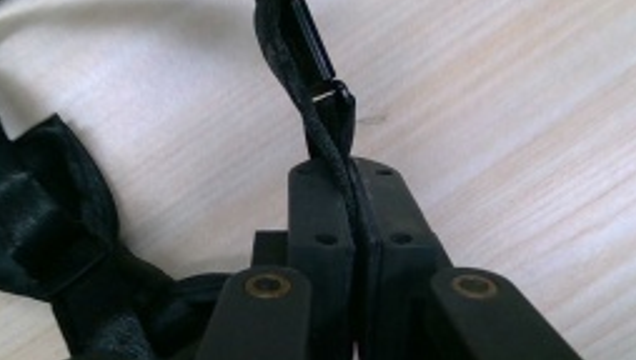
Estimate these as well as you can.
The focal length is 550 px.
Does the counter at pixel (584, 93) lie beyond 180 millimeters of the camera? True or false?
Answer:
false
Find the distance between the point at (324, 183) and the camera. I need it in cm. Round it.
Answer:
11 centimeters
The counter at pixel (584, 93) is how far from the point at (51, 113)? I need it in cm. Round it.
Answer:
14 centimeters
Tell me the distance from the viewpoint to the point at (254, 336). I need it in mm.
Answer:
66 millimeters
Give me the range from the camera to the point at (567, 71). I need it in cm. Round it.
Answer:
15 centimeters
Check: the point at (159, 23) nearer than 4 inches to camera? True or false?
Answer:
false
